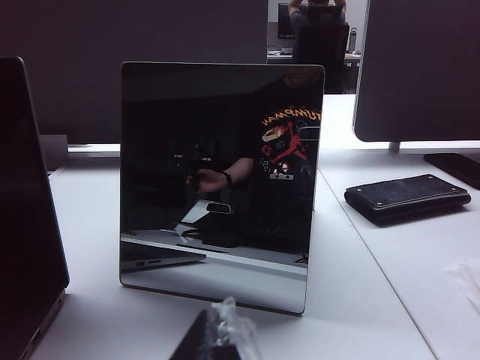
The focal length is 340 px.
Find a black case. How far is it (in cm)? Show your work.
Pixel: (406, 196)
Edges: (354, 208), (466, 189)
Size in the image = √((466 - 354)² + (208 - 189)²) = 114 px
True size ≈ 17.8 cm
Depth = focal length × true size / size in the image = 340 × 17.8 / 114 = 53.1 cm
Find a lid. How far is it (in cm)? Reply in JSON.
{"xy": [26, 188], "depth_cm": 29.2}
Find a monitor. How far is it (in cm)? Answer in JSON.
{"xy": [416, 67], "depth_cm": 69.6}
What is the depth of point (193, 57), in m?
0.69
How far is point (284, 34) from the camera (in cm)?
387.1
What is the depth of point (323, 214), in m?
0.51
